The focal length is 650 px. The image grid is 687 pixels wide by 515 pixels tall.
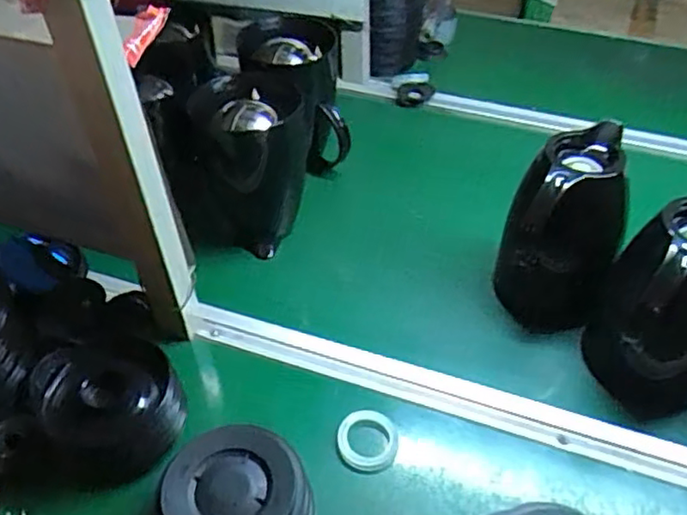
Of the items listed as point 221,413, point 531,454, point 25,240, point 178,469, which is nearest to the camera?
point 178,469

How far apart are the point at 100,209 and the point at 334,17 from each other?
474 millimetres

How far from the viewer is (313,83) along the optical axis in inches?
30.69

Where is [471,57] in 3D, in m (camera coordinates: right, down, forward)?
(0.207, -0.323, 1.047)

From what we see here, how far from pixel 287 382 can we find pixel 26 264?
12.95 inches

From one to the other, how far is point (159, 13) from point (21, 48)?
0.373 feet

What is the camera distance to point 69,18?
46.1 cm

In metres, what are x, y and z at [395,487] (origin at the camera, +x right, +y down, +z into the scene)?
(0.047, 0.209, 0.590)

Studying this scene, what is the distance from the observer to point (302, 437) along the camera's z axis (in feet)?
2.026

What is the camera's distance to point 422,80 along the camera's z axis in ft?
3.282

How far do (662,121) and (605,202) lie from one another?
0.390 metres

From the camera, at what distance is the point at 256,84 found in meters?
0.765

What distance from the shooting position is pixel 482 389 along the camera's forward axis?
2.136 ft

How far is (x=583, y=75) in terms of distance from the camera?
1.010m

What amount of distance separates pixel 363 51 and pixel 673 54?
47.0 cm

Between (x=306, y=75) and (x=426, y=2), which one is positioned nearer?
(x=306, y=75)

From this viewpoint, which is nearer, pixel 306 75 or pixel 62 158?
pixel 62 158

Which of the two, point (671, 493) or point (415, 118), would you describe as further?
point (415, 118)

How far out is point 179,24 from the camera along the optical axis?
873mm

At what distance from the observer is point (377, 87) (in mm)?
1026

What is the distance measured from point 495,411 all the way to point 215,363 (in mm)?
300

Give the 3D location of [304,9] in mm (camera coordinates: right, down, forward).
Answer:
(-58, -370, 971)

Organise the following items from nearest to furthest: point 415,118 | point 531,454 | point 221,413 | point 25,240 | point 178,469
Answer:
1. point 178,469
2. point 531,454
3. point 221,413
4. point 25,240
5. point 415,118
